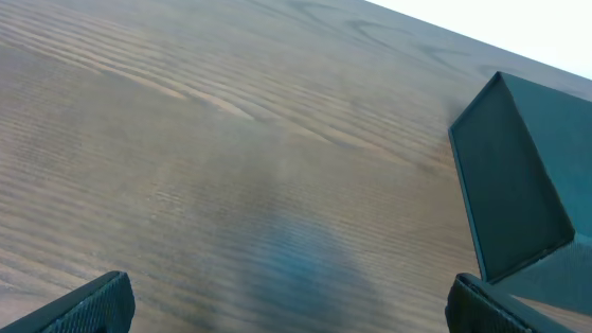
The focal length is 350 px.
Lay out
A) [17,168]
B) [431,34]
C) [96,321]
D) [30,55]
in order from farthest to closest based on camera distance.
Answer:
[431,34]
[30,55]
[17,168]
[96,321]

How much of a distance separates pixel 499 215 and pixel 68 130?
1.113ft

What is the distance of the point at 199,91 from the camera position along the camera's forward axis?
31.7 centimetres

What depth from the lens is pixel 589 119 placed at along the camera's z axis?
1.024ft

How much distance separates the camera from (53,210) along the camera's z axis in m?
0.212

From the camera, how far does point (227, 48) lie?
0.372 metres

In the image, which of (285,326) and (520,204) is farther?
(520,204)

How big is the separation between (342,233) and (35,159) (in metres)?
0.224

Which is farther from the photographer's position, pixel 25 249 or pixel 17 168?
pixel 17 168

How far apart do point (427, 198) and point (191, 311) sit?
220 mm

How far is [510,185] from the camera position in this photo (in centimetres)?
27.1

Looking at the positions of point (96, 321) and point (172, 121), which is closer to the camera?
point (96, 321)

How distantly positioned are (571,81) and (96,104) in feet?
2.318

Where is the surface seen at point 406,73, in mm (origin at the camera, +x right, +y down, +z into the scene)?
(141, -119, 444)

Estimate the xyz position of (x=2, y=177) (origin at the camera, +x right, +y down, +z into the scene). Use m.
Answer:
(-0.190, 0.007, 0.216)

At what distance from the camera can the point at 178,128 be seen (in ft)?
0.929

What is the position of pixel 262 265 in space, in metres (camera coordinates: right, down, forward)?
(-0.023, 0.066, 0.229)

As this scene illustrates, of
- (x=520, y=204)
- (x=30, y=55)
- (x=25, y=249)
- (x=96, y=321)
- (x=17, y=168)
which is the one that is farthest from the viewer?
(x=30, y=55)

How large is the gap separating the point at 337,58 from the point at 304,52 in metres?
0.042

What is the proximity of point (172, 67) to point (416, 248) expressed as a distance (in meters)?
0.273

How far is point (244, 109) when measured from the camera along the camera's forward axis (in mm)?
319

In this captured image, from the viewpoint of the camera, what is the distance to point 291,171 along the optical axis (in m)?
0.289

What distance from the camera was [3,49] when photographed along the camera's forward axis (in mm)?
284
